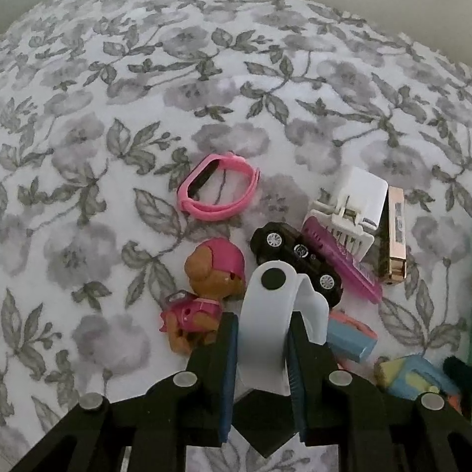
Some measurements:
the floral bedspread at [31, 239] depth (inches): 8.5
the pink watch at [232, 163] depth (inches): 9.4
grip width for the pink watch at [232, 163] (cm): 5.0
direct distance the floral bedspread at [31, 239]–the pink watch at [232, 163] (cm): 19.2
